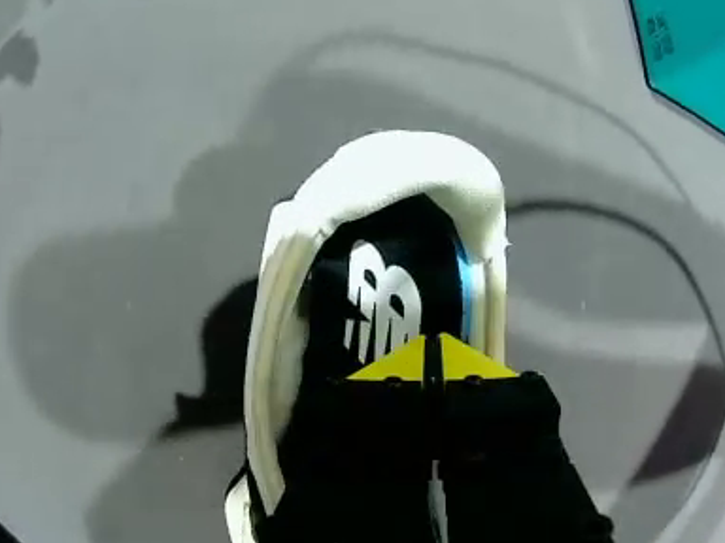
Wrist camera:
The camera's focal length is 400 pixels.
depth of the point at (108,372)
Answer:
17cm
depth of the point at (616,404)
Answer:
23cm
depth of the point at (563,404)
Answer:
22cm
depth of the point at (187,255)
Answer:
18cm
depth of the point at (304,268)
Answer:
11cm
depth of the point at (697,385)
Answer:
25cm
